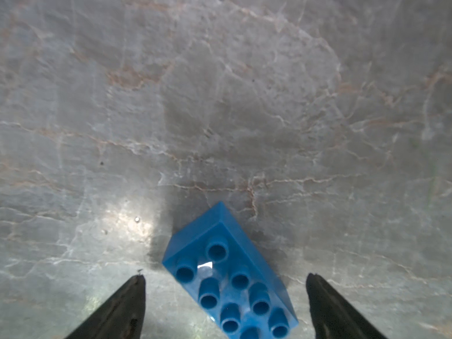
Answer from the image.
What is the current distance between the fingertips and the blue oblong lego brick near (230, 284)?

Around 0.014 meters.

